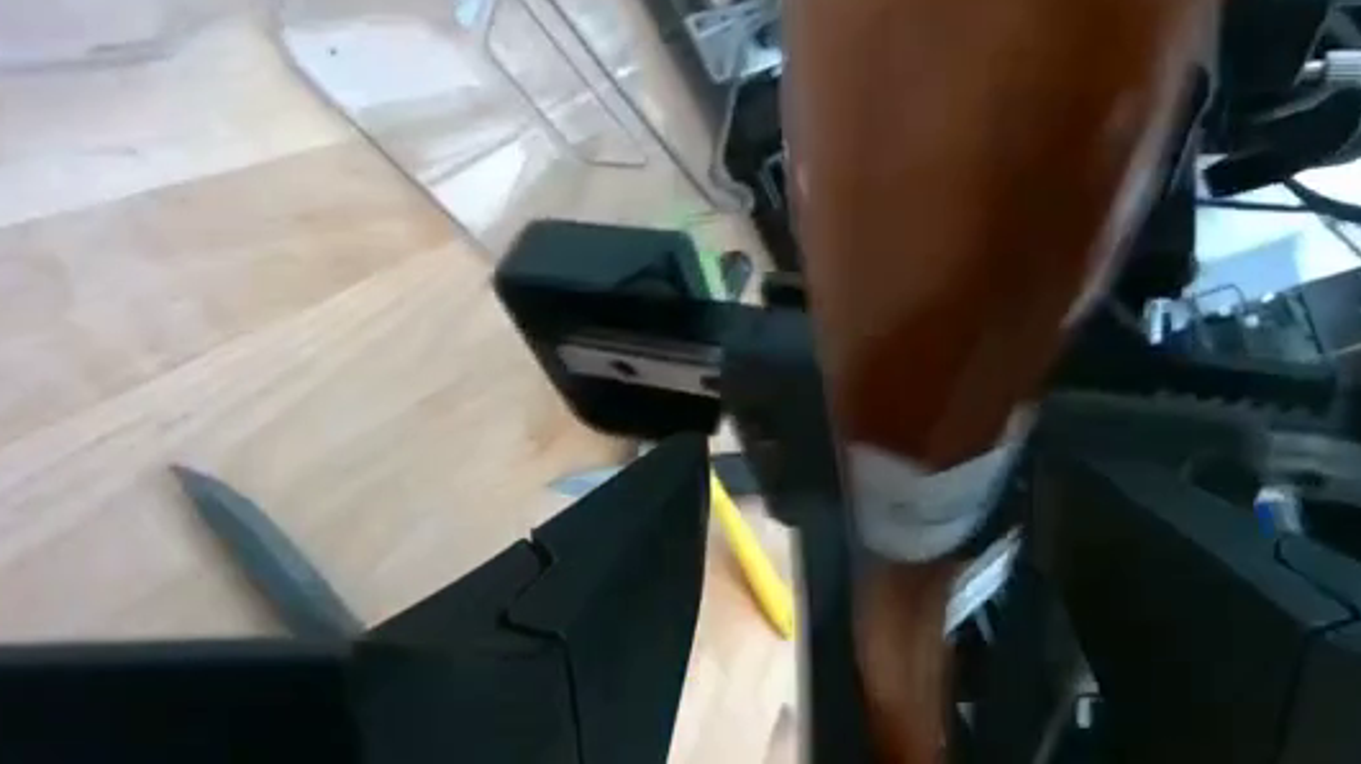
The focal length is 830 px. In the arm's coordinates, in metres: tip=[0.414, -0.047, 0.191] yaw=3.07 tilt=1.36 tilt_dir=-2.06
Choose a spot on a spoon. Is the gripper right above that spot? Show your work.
Spoon: at (990, 147)
Going straight down, the gripper lands at: (40, 696)
Offset right in the image ≈ -0.047 m, after correcting for the viewing angle (in raw pixels, the point is right of the landing spot)
Offset up in the image ≈ -0.010 m, after correcting for the viewing angle (in raw pixels, the point is above the landing spot)
Image right, in the arm's axes = (cos(yaw), sin(yaw)) = (cos(3.07), sin(3.07)) = (-0.997, 0.072)
Image up, in the arm's axes = (-sin(yaw), cos(yaw)) = (-0.072, -0.997)
Move = offset right × image right + offset up × image up = -0.047 × (-0.997, 0.072) + (-0.010) × (-0.072, -0.997) = (0.048, 0.007) m
Goal = tip + move = (0.414, -0.047) + (0.048, 0.007) = (0.462, -0.040) m
Distance to move = √(0.048² + 0.007²) = 0.049 m
Lined up (within 0.02 m)? 0.049 ≥ 0.02, so no
